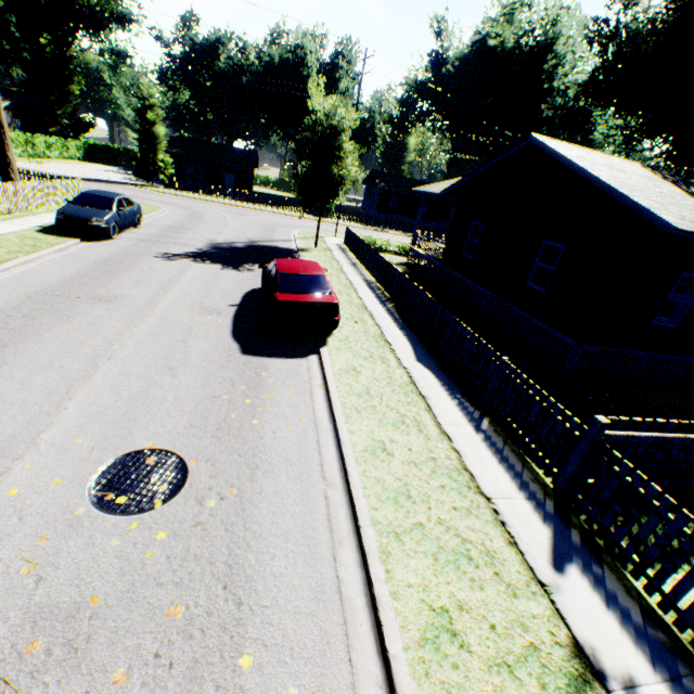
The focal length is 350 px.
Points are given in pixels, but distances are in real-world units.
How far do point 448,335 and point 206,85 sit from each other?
73.0 meters

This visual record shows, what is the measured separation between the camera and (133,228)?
17.5 meters

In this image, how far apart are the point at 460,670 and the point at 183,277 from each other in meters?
12.6

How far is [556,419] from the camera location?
599 centimetres

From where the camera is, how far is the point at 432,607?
3742 mm

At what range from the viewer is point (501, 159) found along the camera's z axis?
13.8 meters

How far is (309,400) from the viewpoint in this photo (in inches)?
275

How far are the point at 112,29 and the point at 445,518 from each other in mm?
77471

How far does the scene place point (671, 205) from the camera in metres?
9.06

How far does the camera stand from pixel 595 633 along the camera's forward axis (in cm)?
382

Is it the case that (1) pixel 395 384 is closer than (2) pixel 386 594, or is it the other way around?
(2) pixel 386 594

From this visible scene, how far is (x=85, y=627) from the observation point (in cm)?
313

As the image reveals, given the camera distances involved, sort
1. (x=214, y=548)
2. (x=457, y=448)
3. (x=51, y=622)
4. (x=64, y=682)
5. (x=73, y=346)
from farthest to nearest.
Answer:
(x=73, y=346), (x=457, y=448), (x=214, y=548), (x=51, y=622), (x=64, y=682)

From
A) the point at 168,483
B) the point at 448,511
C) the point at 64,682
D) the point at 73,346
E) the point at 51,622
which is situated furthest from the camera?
the point at 73,346

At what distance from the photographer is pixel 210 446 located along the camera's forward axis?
537 cm

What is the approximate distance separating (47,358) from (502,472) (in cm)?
860

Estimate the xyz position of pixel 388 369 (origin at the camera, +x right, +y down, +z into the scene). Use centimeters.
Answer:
(103, 55, 860)

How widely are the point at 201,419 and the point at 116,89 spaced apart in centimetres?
10232

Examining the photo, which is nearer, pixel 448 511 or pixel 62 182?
pixel 448 511

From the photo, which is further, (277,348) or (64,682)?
(277,348)

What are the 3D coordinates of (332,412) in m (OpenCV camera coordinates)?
(-0.28, 1.27, 6.70)

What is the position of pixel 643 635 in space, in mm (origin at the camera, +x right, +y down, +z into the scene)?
(3334, 3248, 3900)

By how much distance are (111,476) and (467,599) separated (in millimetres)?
4647
